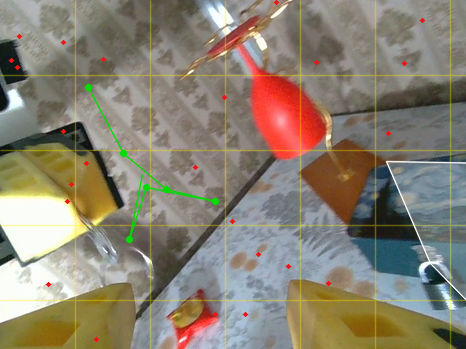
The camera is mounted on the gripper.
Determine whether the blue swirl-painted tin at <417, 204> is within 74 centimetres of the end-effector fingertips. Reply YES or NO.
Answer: YES
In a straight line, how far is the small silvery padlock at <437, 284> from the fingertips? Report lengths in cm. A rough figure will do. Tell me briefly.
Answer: Estimated at 34 centimetres.
